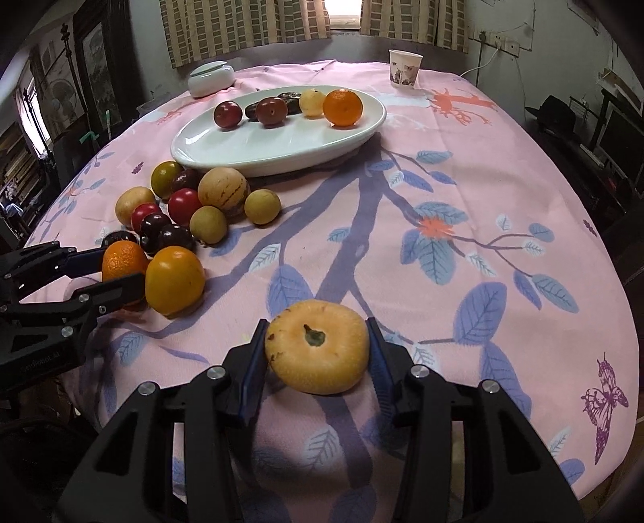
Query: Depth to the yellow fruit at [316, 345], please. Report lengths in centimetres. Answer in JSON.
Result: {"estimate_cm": 9}
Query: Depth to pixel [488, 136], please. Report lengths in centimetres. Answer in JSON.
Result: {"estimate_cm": 24}
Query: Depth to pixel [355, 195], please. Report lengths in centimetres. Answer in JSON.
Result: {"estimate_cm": 19}
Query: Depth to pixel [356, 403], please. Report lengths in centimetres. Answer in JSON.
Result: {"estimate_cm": 9}
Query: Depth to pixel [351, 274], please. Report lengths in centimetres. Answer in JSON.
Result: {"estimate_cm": 15}
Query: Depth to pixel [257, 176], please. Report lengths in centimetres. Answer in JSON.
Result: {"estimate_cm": 19}
